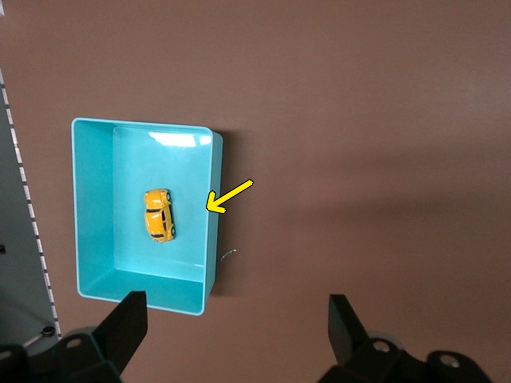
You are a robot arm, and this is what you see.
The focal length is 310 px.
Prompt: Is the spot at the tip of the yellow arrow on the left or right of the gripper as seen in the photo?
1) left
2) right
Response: 1)

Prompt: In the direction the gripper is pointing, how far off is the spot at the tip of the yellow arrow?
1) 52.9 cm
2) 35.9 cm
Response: 2)

